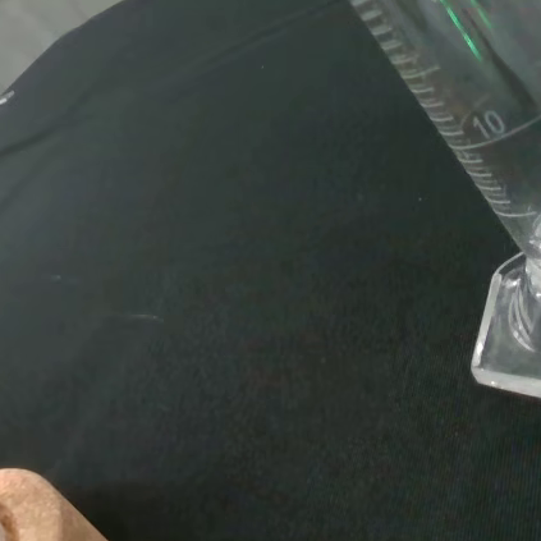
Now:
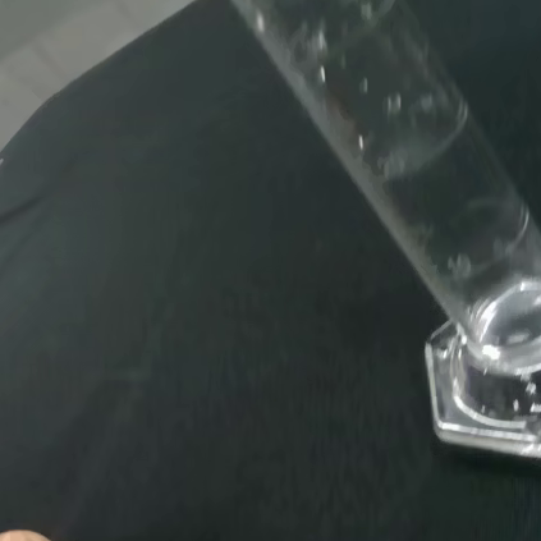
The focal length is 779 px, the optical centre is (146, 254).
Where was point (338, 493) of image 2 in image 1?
[375, 456]
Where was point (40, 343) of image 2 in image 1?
[43, 276]
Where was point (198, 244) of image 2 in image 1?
[222, 185]
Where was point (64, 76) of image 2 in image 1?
[80, 14]
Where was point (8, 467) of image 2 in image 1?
[2, 401]
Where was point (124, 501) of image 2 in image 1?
[128, 447]
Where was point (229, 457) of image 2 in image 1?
[249, 408]
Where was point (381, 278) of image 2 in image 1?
[433, 229]
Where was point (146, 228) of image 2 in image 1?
[165, 165]
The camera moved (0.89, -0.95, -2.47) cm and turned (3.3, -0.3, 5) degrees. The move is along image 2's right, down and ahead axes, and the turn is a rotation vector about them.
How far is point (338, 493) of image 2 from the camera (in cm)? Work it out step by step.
Match in image 1: (375, 456)
Lens distortion: small
Without the rotation = (375, 456) rotated by (-3.3, 0.3, -5) degrees = (402, 484)
Parallax in x = 402 - 338 = 64 px
Pixels from centre = 402 - 146 = 256 px
Depth = (focal length * move right - pixels from centre * move ahead) / parallax = (779 * 0.89 - 256 * (-2.47)) / 64 = (693.31 - (-632.32)) / 64 = 1325.63 / 64 = 20.7 cm
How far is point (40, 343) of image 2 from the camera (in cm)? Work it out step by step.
Match in image 1: (43, 276)
Lens distortion: small
Without the rotation = (43, 276) rotated by (-3.3, 0.3, -5) degrees = (51, 330)
Parallax in y = 330 - 343 = -13 px
Pixels from centre = 330 - 254 = 76 px
Depth = (focal length * move down - pixels from centre * move ahead) / parallax = (779 * (-0.95) - 76 * (-2.47)) / (-13) = (-740.05 - (-187.72)) / (-13) = -552.33 / (-13) = 42.5 cm
